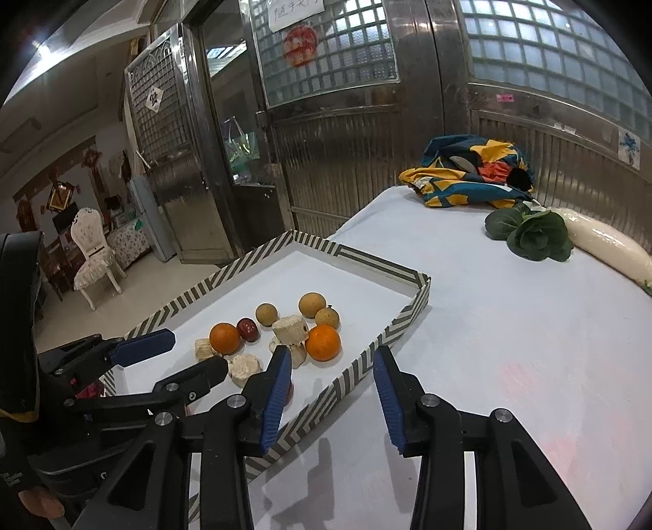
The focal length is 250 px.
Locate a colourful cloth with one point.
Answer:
(469, 173)

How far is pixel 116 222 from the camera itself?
299.1 centimetres

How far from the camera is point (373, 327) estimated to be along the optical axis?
243mm

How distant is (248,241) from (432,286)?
1.939 metres

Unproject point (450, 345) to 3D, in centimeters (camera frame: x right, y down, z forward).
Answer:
(11.6, 5.3, 21.2)

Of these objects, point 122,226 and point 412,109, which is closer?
point 412,109

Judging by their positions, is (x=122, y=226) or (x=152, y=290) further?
(x=122, y=226)

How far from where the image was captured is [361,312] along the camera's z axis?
263mm

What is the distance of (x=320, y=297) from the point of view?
10.20 inches

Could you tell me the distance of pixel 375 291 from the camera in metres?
0.284

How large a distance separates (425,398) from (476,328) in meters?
0.186

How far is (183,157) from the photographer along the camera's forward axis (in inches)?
58.00

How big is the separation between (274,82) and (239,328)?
105.0 cm

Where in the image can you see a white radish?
(611, 248)

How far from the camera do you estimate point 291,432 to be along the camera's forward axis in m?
0.146

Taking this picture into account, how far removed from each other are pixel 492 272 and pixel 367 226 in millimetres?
225

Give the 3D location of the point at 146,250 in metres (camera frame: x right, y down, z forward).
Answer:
(-2.326, -0.501, 2.587)

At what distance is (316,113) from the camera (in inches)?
29.55

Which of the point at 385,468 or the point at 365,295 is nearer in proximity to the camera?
the point at 385,468

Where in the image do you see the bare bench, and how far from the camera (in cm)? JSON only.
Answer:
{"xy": [509, 326], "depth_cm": 21.2}
